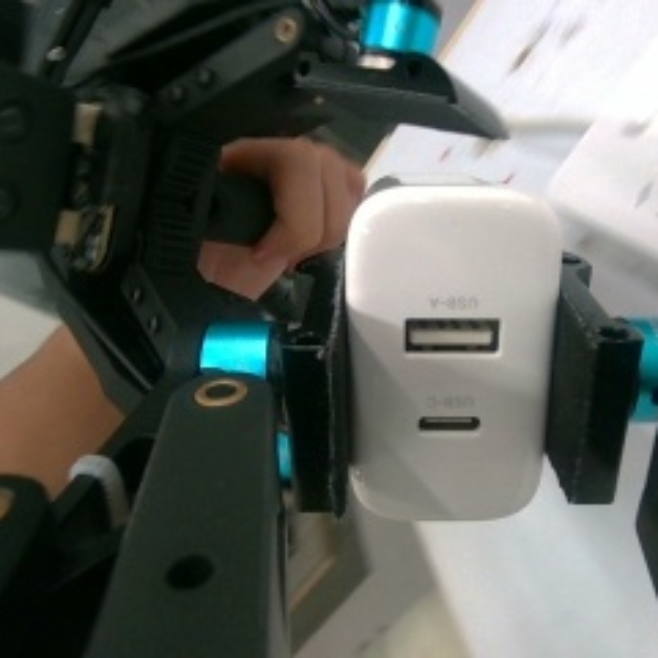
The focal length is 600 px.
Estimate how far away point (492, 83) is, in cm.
41.4
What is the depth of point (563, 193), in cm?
23.6
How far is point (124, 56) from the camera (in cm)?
15.1
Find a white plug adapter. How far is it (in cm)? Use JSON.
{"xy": [451, 253], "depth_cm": 8.7}
